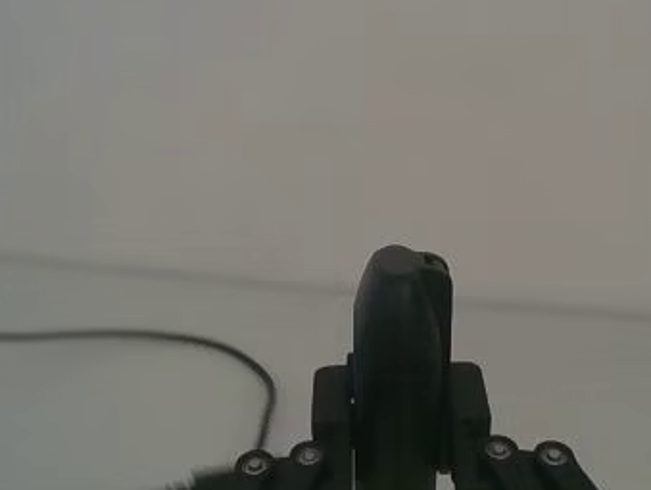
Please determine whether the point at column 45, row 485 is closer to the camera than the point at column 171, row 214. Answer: yes
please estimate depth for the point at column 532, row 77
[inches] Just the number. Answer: 19.0
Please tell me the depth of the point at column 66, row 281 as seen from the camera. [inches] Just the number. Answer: 23.0
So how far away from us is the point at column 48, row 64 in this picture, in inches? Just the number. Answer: 21.9
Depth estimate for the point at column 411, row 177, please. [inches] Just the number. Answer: 21.1
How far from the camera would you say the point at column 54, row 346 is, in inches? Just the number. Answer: 20.0
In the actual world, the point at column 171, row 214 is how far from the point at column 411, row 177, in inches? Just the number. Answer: 7.6
